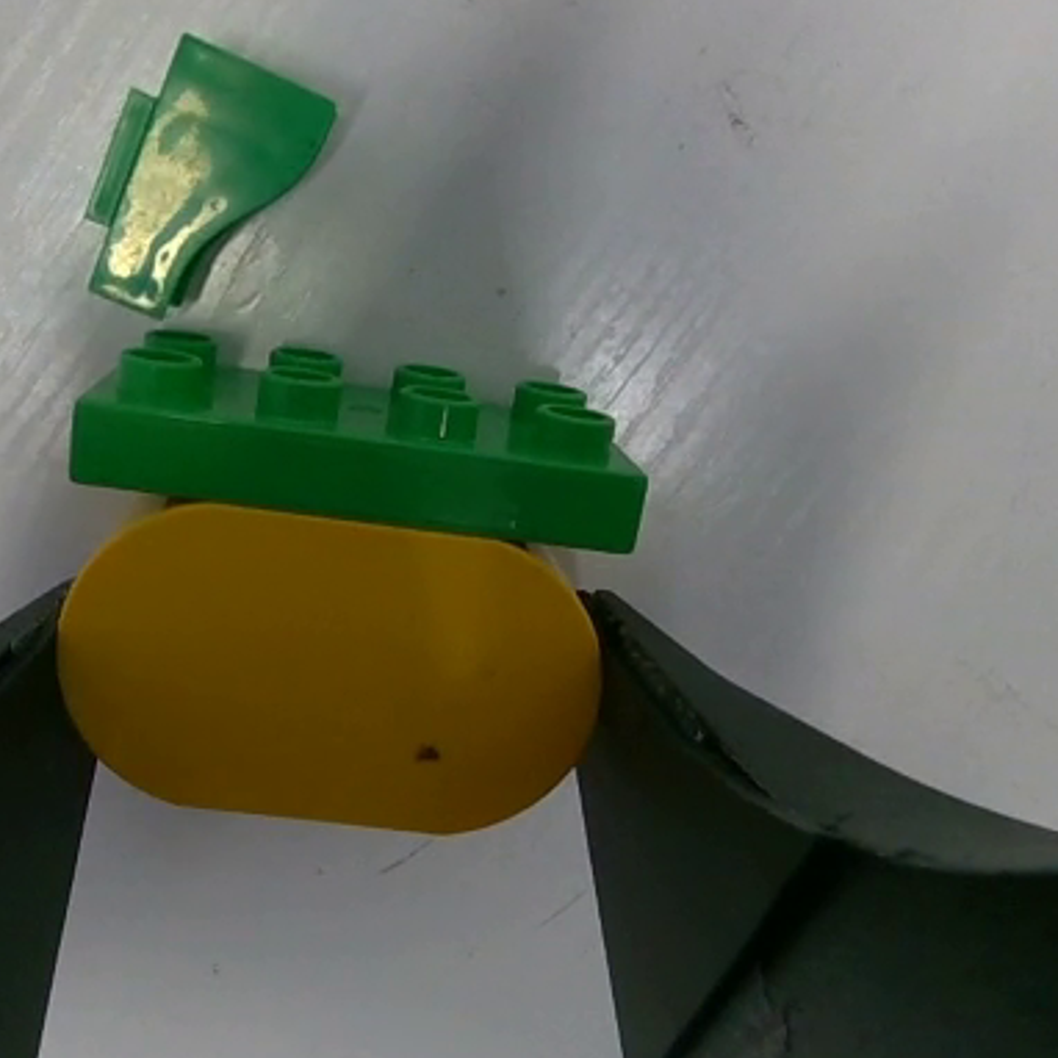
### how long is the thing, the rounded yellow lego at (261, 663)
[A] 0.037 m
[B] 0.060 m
B

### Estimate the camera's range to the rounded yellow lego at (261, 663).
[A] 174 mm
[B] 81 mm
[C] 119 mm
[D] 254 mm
C

